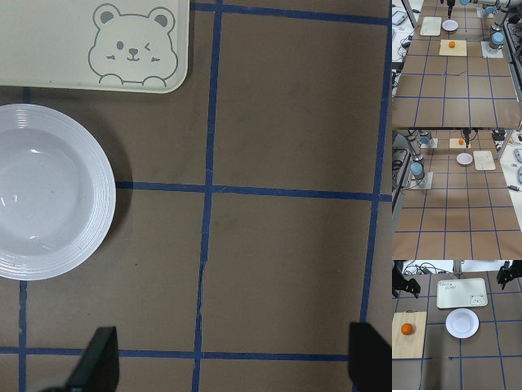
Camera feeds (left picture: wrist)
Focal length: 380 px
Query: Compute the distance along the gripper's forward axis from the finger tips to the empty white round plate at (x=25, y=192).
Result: 0.342m.
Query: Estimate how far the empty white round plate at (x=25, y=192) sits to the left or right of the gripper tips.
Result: Left: 0.246m.
